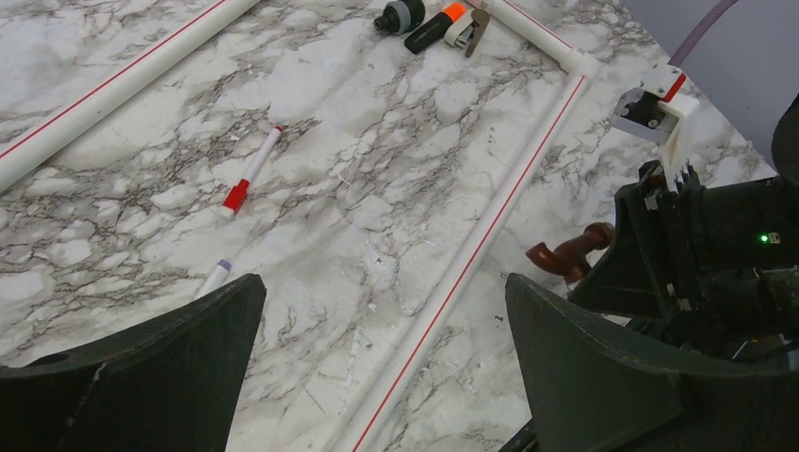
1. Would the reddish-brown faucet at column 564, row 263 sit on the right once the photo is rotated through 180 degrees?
no
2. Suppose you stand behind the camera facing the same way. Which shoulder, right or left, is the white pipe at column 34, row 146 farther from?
right
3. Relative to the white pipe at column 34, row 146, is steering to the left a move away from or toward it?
toward
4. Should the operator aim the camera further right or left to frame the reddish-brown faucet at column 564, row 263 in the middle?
right
